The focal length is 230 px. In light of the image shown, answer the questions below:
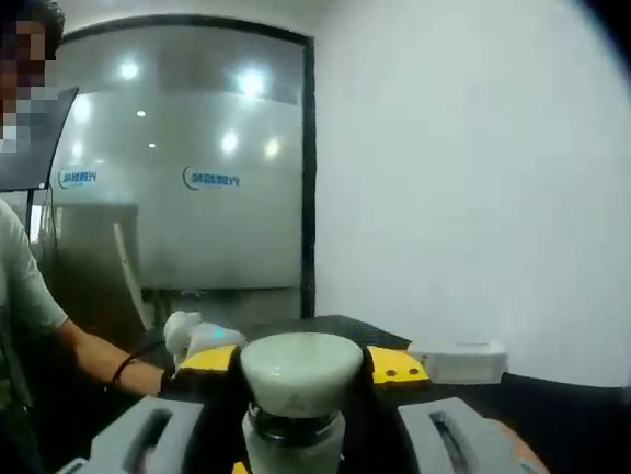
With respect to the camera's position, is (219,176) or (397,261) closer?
(397,261)

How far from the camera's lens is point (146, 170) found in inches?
28.78

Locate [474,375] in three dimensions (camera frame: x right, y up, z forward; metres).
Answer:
(0.293, -0.247, 0.287)

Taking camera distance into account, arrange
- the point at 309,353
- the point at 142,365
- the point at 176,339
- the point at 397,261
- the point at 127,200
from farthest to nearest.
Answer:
the point at 127,200, the point at 397,261, the point at 142,365, the point at 176,339, the point at 309,353

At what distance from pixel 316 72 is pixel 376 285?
1.130 meters

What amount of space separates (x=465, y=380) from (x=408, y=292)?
0.302m

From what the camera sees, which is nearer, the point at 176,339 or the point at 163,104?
the point at 176,339

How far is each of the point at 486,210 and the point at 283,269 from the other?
0.827 meters

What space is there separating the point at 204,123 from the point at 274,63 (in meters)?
0.554

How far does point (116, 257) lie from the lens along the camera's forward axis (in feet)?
2.212

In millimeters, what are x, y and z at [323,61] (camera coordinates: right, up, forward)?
(56, 934, 979)

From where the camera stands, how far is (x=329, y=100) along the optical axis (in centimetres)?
93.9

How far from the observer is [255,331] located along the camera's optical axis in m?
0.618

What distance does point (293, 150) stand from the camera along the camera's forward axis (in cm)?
103.5

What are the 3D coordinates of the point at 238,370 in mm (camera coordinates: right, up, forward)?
(-34, -60, 88)

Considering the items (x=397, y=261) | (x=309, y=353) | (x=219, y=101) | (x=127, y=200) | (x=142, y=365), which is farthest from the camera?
(x=219, y=101)

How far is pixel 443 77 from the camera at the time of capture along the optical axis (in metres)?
0.434

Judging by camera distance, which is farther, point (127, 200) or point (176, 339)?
point (127, 200)

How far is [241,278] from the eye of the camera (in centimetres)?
92.3

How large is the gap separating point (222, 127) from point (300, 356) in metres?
1.028

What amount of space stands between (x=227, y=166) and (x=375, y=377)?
97.1 cm

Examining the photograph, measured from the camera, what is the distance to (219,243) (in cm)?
88.1

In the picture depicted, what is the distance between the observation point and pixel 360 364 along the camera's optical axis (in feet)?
0.312
